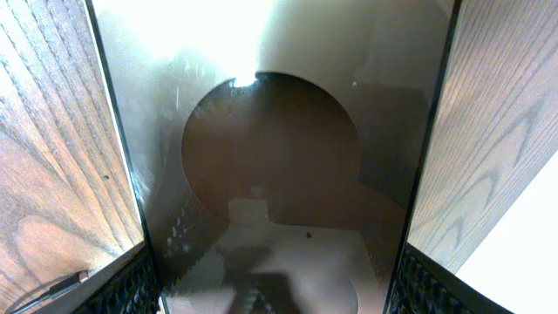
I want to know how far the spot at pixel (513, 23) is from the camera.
The depth is 21.6 cm.
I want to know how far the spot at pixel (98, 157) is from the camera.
The depth is 19.2 cm.
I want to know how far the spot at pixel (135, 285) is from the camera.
The depth is 8.3 cm.
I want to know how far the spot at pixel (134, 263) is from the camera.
The depth is 8.2 cm.
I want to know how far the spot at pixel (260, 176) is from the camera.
The depth is 8.0 cm.
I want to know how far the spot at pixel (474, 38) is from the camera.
The depth is 21.5 cm.
